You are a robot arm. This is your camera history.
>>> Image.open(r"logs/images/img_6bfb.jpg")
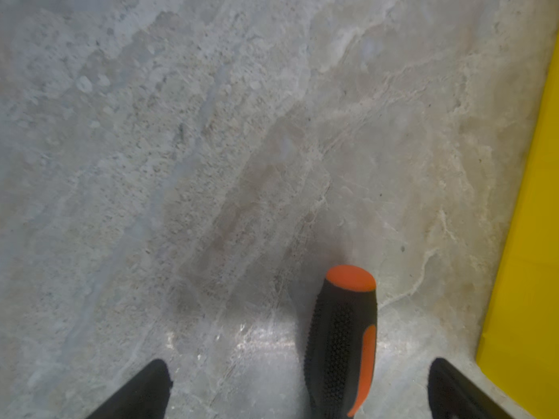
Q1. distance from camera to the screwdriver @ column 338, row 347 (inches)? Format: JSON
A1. {"answer_in": 4.4}

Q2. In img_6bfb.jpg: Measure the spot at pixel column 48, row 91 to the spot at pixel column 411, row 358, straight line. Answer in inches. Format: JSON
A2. {"answer_in": 8.2}

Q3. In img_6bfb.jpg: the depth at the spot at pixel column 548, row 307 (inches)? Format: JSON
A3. {"answer_in": 4.3}

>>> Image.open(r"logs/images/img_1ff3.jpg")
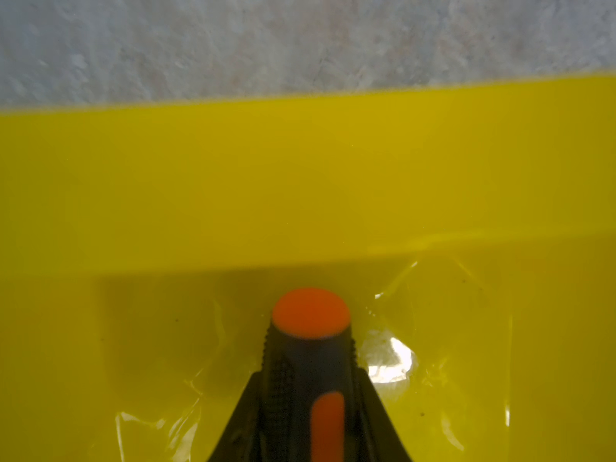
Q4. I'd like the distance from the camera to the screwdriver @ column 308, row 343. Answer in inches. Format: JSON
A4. {"answer_in": 2.7}

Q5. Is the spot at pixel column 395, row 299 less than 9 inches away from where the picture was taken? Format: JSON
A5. {"answer": true}

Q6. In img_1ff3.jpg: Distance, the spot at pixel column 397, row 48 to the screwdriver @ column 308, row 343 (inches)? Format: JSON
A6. {"answer_in": 4.0}

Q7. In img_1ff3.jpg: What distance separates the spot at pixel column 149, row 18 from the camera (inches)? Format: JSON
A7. {"answer_in": 3.8}

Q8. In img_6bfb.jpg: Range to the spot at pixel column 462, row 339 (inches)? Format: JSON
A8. {"answer_in": 5.6}

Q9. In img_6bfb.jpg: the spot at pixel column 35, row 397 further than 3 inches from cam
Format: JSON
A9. {"answer": true}

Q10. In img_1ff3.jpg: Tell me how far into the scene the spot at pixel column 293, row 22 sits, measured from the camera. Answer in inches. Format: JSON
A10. {"answer_in": 3.8}

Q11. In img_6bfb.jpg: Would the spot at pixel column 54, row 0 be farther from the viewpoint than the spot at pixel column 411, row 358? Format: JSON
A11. {"answer": false}

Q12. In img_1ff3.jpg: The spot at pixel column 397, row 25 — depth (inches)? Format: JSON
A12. {"answer_in": 3.8}

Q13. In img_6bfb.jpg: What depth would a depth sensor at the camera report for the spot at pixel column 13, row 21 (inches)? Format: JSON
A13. {"answer_in": 4.6}

